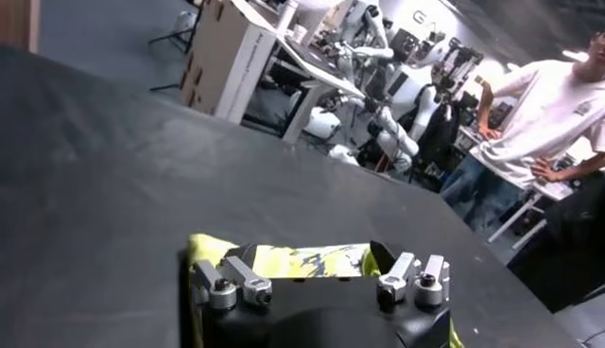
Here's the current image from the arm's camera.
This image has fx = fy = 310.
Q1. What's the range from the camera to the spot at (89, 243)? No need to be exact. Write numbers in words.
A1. Twenty-six centimetres.

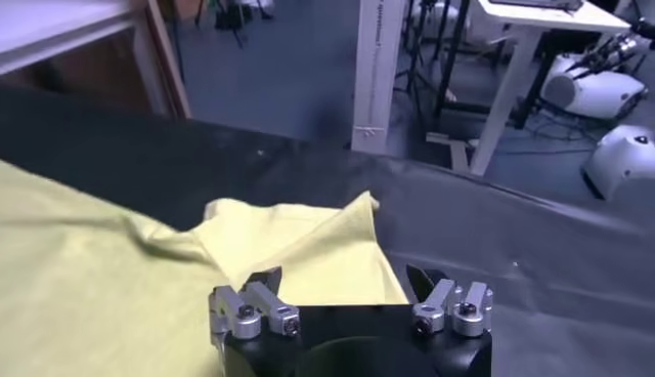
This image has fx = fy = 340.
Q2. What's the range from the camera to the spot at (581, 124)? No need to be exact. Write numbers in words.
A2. Two hundred nine centimetres.

